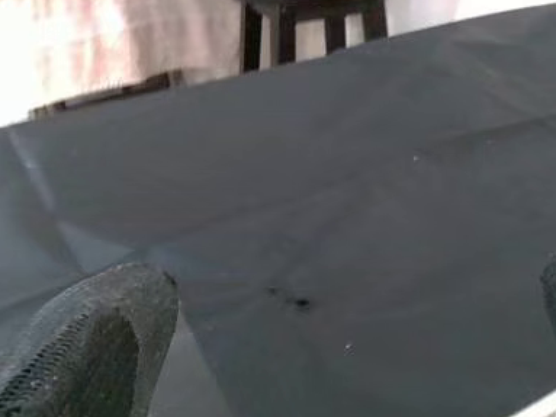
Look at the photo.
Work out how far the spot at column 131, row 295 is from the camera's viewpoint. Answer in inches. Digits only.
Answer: 3.2
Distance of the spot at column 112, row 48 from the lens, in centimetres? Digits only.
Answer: 113.9
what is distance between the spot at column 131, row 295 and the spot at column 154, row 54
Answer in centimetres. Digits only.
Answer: 117.0
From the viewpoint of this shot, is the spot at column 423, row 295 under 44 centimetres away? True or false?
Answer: true
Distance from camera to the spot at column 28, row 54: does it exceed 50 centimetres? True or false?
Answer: true
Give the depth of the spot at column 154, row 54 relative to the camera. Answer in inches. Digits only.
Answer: 46.7
